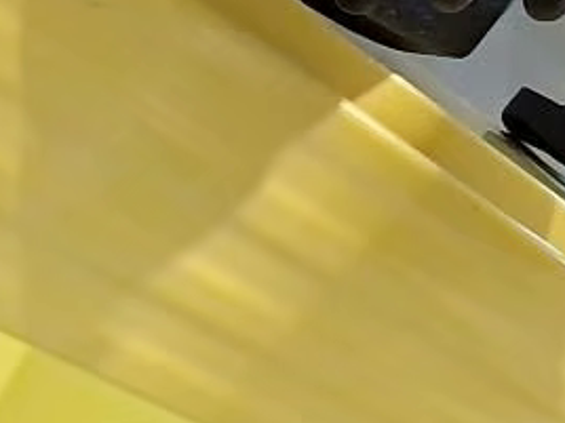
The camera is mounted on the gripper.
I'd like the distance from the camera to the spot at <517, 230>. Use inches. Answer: approximately 4.0 inches
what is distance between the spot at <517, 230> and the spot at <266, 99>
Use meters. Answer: approximately 0.044 meters
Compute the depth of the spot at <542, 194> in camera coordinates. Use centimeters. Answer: approximately 11.0 centimeters
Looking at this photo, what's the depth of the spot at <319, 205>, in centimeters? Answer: approximately 10.4 centimeters
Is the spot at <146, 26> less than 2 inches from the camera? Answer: no
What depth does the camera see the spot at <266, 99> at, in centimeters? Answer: approximately 9.7 centimeters
